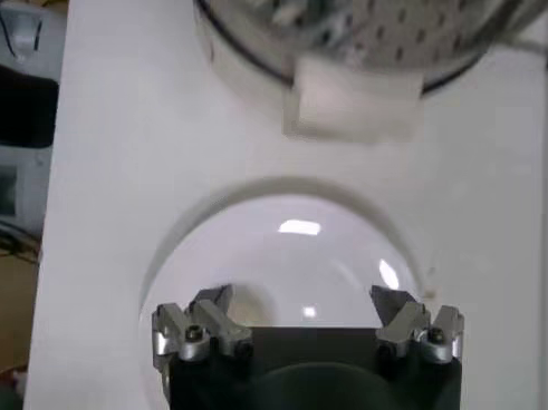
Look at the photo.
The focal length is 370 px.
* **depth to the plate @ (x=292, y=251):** 41.3 cm.
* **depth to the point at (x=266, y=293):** 41.2 cm.
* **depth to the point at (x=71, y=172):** 40.5 cm.
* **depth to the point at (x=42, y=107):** 86.5 cm.
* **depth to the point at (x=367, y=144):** 43.7 cm.
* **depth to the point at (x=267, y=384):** 12.8 cm.
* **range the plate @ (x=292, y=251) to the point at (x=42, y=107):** 77.3 cm.
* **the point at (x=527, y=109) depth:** 45.9 cm.
